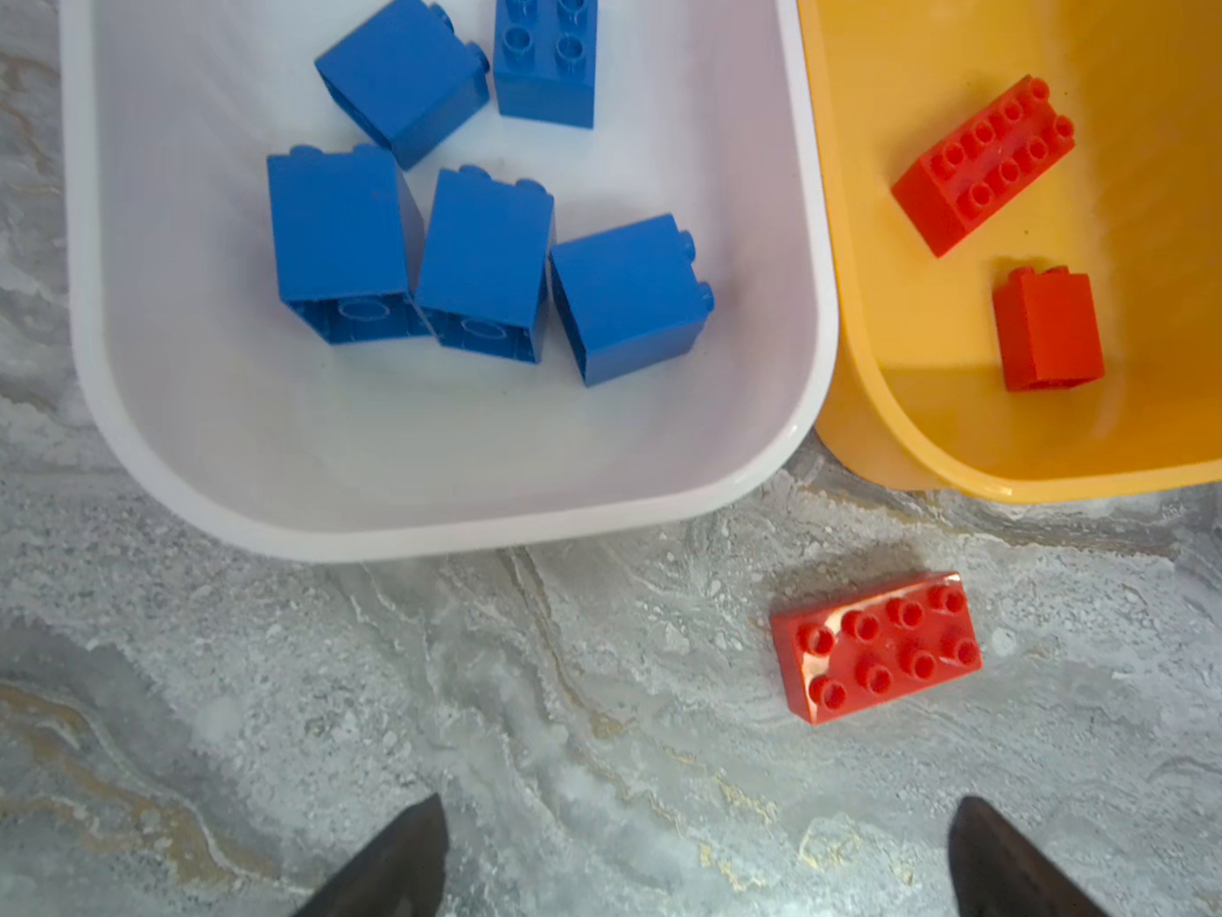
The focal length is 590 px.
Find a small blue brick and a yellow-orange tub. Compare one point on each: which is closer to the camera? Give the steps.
Small blue brick: pixel (631, 300), depth: about 17.2 cm
Yellow-orange tub: pixel (1169, 209), depth: about 21.9 cm
Compare the depths: 17.2 < 21.9
Closer to the camera: small blue brick
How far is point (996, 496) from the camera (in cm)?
15.3
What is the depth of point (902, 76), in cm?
23.6
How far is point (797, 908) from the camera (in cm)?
19.6
